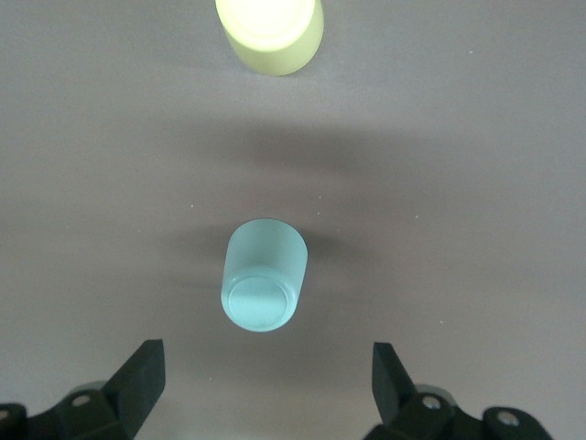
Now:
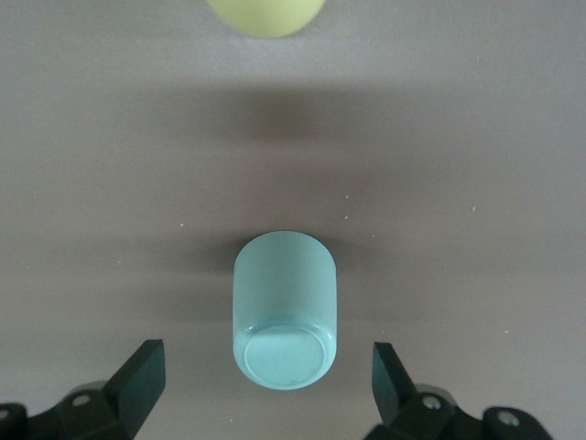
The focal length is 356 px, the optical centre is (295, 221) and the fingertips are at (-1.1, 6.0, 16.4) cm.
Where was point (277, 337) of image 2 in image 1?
[254, 287]
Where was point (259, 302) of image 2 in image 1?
[244, 262]
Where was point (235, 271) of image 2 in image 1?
[230, 242]
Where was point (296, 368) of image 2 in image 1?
[265, 313]
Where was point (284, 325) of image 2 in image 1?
[260, 279]
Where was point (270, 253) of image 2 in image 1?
[258, 231]
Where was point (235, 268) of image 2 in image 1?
[230, 239]
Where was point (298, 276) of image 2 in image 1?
[276, 248]
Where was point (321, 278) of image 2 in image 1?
[294, 252]
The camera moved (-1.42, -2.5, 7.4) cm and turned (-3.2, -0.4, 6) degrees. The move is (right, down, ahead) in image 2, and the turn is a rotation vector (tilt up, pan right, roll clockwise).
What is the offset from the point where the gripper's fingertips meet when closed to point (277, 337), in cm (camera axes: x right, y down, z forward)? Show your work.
Same point in image 1: (254, 287)
Lens distortion: small
Corrected for the turn = (254, 287) rotated by (3.2, 0.4, -6) degrees = (263, 270)
Parallax in y = 270 - 337 = -67 px
Pixels from centre = 270 - 221 = 49 px
Depth = (focal length * move down - pixels from centre * move ahead) / parallax = (356 * (-2.5) - 49 * 7.4) / (-67) = (-890 - 362.6) / (-67) = -1252.6 / (-67) = 18.7 cm
Right of the camera = (x - centre x) * depth / focal length = (277 - 295) * 18.7 / 356 = -0.9 cm
Down from the camera = (y - centre y) * depth / focal length = (337 - 221) * 18.7 / 356 = 6.1 cm
From the fingertips = (right, down, depth) - fingertips = (-0.9, 6.1, 18.7) - (-1.1, 6.0, 16.4) = (0.2, 0.1, 2.3) cm
Would the fingertips close on that exact spot? no
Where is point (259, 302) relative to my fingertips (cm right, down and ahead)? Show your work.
Same point in image 1: (244, 262)
Lens distortion: small
Corrected for the turn = (244, 262) rotated by (3.2, 0.4, -6) degrees = (250, 247)
Parallax in y = 247 - 302 = -55 px
Pixels from centre = 247 - 221 = 26 px
Depth = (focal length * move down - pixels from centre * move ahead) / parallax = (356 * (-2.5) - 26 * 7.4) / (-55) = (-890 - 192.4) / (-55) = -1082.4 / (-55) = 19.7 cm
Right of the camera = (x - centre x) * depth / focal length = (259 - 295) * 19.7 / 356 = -2.0 cm
Down from the camera = (y - centre y) * depth / focal length = (302 - 221) * 19.7 / 356 = 4.5 cm
From the fingertips = (right, down, depth) - fingertips = (-2.0, 4.5, 19.7) - (-1.1, 6.0, 16.4) = (-0.9, -1.5, 3.3) cm
Would the fingertips close on that exact spot? no
